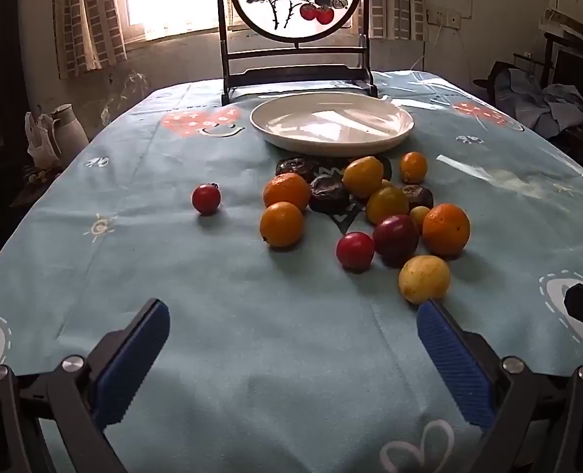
By how much does the camera's distance to the spot at pixel 417,33 exceed its distance to the spot at pixel 418,268? 77.5 cm
So which is further, the spot at pixel 490,95 or the spot at pixel 91,155? the spot at pixel 490,95
Pick the nearer of the spot at pixel 142,191 and the spot at pixel 161,11. the spot at pixel 142,191
